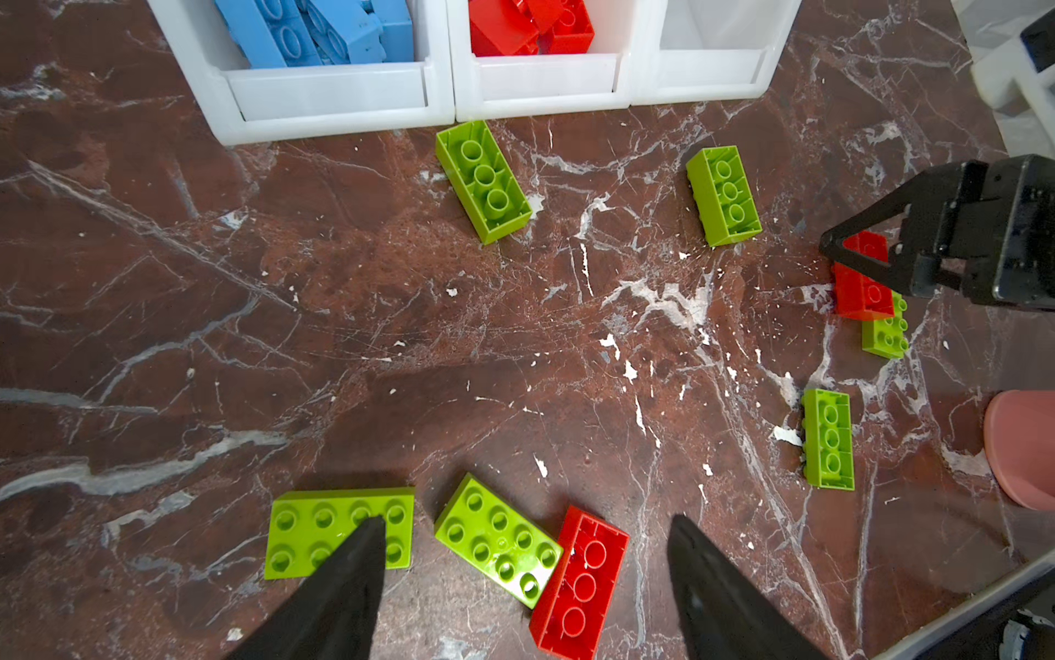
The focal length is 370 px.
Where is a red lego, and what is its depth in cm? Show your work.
Pixel: (569, 615)
Endpoints: (551, 576), (611, 597)
Span in the image = sqrt((611 - 551)^2 + (597 - 576)^2) = 64 px
True span ≈ 3.6 cm
Distance = focal length * true span / span in the image = 370 * 3.6 / 64 = 20.8 cm
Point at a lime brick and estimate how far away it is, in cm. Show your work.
Pixel: (489, 534)
Endpoints: (448, 502), (549, 577)
Span in the image = sqrt((549 - 448)^2 + (577 - 502)^2) = 126 px
True span ≈ 6.5 cm
Distance = focal length * true span / span in the image = 370 * 6.5 / 126 = 19.1 cm
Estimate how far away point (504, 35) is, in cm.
22.5
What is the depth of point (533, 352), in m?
0.23
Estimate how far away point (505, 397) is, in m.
0.23
